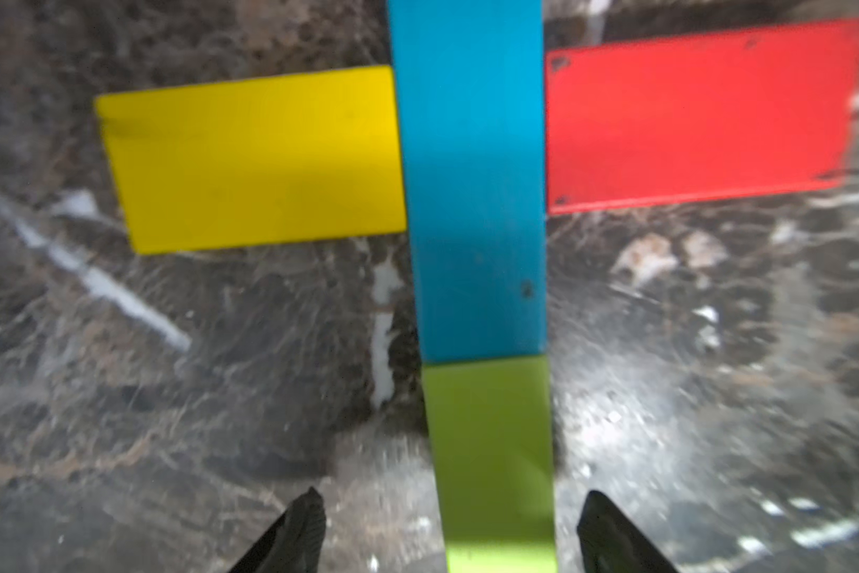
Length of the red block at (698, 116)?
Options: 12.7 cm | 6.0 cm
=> 6.0 cm
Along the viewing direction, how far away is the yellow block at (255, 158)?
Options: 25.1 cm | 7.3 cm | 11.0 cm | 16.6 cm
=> 7.3 cm
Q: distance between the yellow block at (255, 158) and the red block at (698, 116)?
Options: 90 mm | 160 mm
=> 90 mm
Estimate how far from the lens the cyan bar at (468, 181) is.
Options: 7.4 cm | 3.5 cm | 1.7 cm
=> 7.4 cm
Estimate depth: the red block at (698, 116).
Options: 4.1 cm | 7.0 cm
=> 7.0 cm
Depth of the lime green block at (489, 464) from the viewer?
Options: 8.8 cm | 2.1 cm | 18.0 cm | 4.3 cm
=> 8.8 cm
